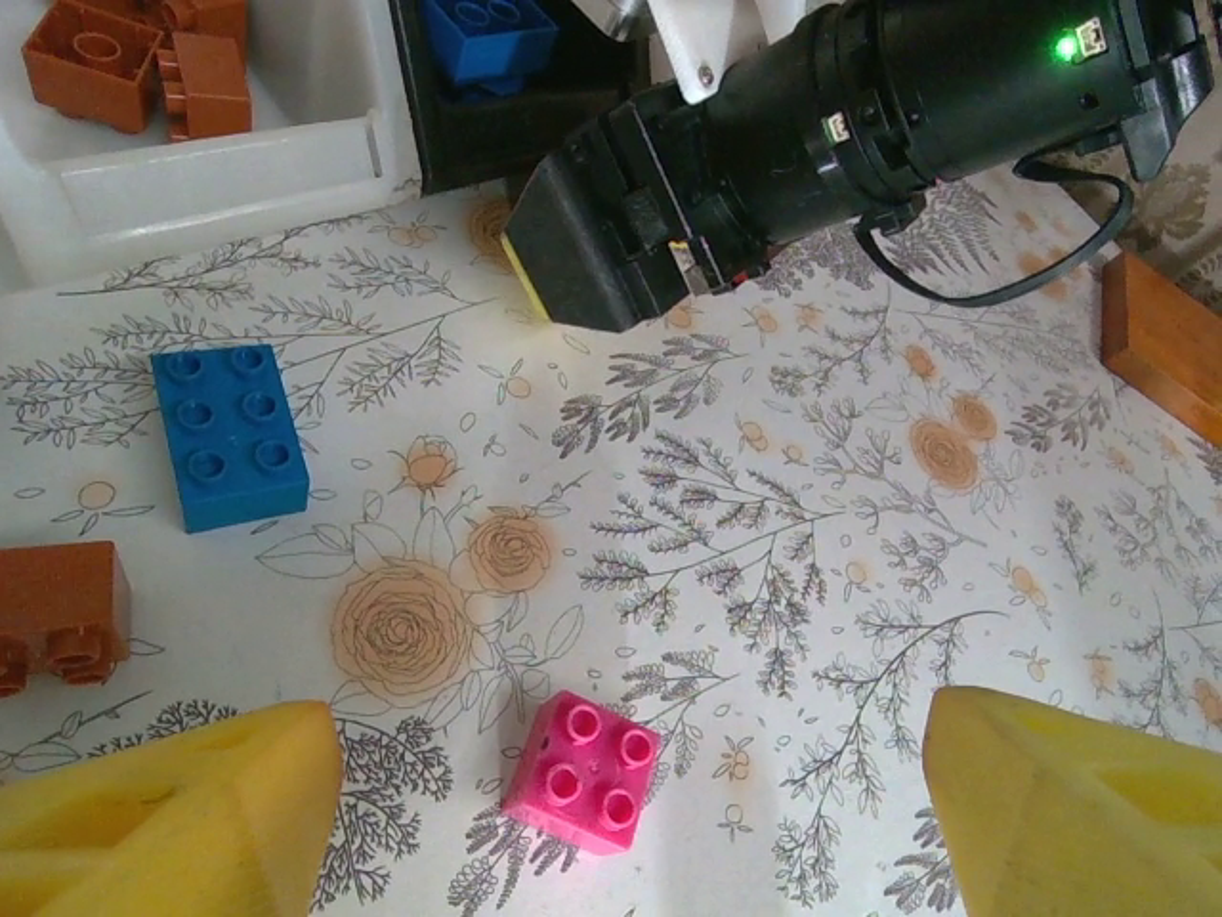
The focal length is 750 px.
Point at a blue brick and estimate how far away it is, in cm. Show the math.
Location: (231, 434)
Endpoints: (215, 351), (250, 521)
Apparent size = √((250 − 215)² + (521 − 351)²) = 174 px
Real size ≈ 5.0 cm
Depth = focal length × real size ÷ apparent size = 750 × 5.0 ÷ 174 = 21.6 cm
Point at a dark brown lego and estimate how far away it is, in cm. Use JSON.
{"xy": [65, 593], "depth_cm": 15.7}
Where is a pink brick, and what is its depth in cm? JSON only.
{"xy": [579, 788], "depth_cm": 18.6}
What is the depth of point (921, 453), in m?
0.343
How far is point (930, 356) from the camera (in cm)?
38.7
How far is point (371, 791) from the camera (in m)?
0.189
